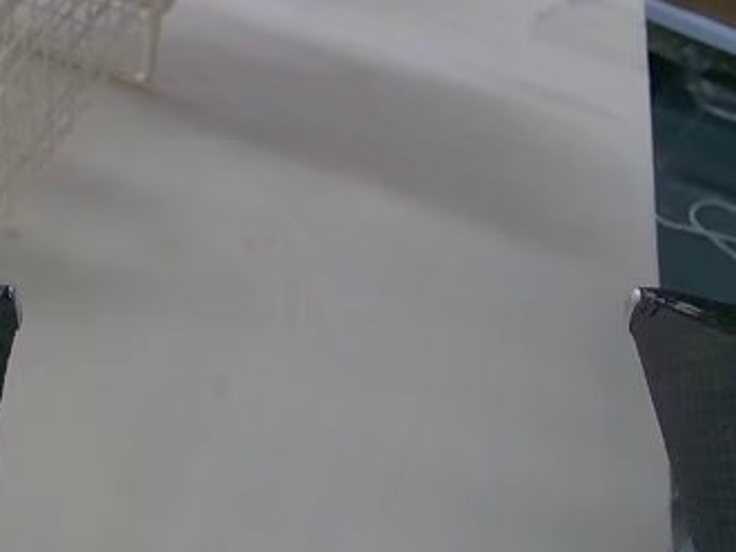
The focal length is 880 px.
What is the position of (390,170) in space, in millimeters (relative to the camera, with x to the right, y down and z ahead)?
(8, -41, 342)

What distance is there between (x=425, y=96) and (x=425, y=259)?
0.095 m

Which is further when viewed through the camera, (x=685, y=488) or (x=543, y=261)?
(x=543, y=261)

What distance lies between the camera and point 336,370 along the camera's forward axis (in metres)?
0.275

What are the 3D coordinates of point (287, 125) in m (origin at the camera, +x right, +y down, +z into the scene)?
(-0.031, -0.059, 0.340)

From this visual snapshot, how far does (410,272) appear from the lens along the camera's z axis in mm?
311

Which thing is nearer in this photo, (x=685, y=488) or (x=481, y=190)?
(x=685, y=488)

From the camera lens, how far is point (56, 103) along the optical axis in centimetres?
29.6

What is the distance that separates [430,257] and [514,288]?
32mm

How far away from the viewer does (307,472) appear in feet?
0.815

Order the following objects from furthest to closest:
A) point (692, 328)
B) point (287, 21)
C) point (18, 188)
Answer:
1. point (287, 21)
2. point (18, 188)
3. point (692, 328)

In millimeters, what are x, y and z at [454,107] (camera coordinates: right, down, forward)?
(36, -72, 381)

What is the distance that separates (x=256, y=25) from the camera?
1.236 ft

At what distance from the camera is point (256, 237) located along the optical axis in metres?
0.300

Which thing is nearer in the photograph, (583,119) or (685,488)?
(685,488)

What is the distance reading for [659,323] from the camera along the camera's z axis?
9.9 centimetres

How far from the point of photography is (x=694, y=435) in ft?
0.306

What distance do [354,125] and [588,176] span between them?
0.101m

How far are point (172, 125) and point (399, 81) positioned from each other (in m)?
0.109

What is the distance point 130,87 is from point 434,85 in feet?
0.439

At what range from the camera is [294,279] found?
293mm

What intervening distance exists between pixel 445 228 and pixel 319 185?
0.049 meters

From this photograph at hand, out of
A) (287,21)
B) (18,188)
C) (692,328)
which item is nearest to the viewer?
(692,328)
